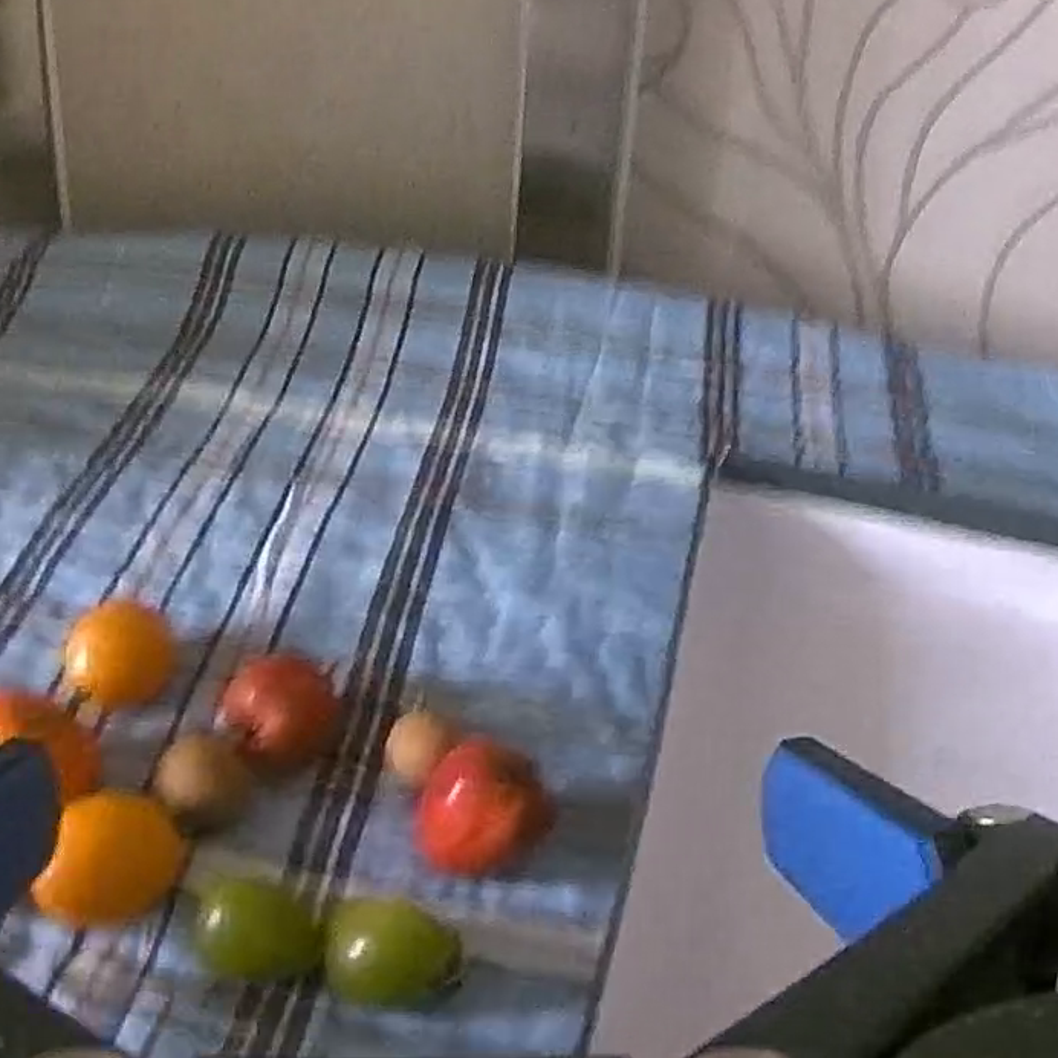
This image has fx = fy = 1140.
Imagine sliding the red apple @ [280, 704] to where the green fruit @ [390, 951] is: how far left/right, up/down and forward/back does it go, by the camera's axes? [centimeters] 3.0 centimeters to the right, 4.5 centimeters down and 6.0 centimeters back.
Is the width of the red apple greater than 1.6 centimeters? Yes.
